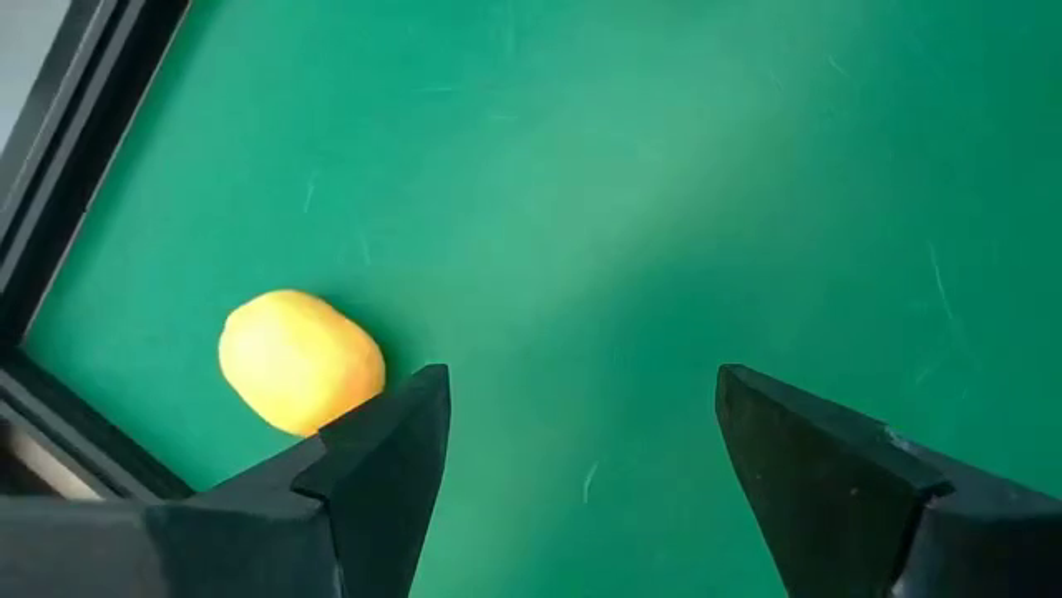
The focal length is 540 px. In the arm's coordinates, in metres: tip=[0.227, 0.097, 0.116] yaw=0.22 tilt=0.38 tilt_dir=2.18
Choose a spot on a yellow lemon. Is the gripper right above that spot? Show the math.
Yellow lemon: at (301, 361)
Where the gripper would land: (602, 348)
Error right in the picture ≈ -0.115 m
Error up in the picture ≈ -0.003 m
Picture right, in the arm's axes = (cos(yaw), sin(yaw)) = (cos(0.22), sin(0.22)) = (0.976, 0.218)
Picture up, in the arm's axes = (-sin(yaw), cos(yaw)) = (-0.218, 0.976)
Move = error right × picture right + error up × picture up = -0.115 × (0.976, 0.218) + (-0.003) × (-0.218, 0.976) = (-0.112, -0.028) m
Goal = tip + move = (0.227, 0.097) + (-0.112, -0.028) = (0.115, 0.069) m
Distance to move = √((-0.112)² + (-0.028)²) = 0.115 m
Lined up (within 0.02 m)? 0.115 ≥ 0.02, so no
